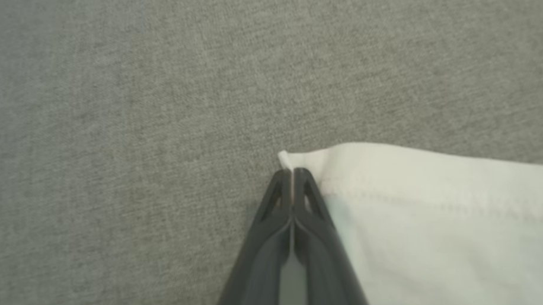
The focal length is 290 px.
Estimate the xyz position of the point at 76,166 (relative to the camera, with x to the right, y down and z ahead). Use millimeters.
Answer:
(-70, 5, 105)

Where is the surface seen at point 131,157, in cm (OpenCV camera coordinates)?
(-4.9, 0.2, 10.3)

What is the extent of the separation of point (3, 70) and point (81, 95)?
46 mm

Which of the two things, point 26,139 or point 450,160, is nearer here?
point 450,160

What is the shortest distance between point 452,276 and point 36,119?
0.518ft

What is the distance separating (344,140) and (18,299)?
0.400 feet

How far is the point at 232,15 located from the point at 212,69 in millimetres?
26

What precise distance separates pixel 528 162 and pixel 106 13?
173 mm

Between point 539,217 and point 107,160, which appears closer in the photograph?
point 539,217

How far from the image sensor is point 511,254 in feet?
0.268

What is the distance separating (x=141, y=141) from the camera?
4.12 inches

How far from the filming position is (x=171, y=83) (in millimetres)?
111

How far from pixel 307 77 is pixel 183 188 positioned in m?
0.058

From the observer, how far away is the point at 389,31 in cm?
10.8

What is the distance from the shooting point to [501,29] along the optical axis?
0.103 m

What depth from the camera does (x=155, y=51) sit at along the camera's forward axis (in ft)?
0.384

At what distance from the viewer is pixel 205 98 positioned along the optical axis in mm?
107

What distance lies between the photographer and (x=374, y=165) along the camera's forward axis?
93mm

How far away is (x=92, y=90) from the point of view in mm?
115

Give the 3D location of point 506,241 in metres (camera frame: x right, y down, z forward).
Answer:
(0.072, 0.027, 0.083)
